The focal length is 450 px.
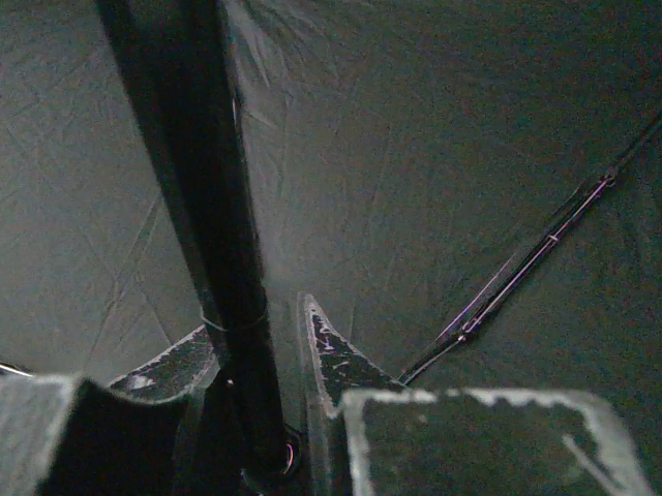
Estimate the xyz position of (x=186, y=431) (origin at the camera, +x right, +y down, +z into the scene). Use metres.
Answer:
(-0.016, 0.020, 0.048)

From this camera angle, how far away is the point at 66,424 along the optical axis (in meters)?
0.03

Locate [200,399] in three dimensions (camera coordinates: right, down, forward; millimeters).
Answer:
(-19, 23, 65)

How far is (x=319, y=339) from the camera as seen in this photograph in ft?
0.33

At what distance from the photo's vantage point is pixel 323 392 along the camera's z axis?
0.07 meters

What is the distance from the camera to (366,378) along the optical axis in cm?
8.1

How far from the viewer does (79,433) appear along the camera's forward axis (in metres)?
0.03

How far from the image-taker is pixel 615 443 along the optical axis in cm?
3.4

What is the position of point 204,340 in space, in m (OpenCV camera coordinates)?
(-0.028, 0.021, 0.097)

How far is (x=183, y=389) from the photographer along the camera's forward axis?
0.235ft

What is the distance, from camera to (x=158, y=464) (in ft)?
0.16

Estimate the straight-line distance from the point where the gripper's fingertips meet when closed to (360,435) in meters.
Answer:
0.12

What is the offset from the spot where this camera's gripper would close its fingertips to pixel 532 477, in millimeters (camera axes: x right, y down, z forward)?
(31, -3, -117)

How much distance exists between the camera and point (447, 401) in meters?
0.03
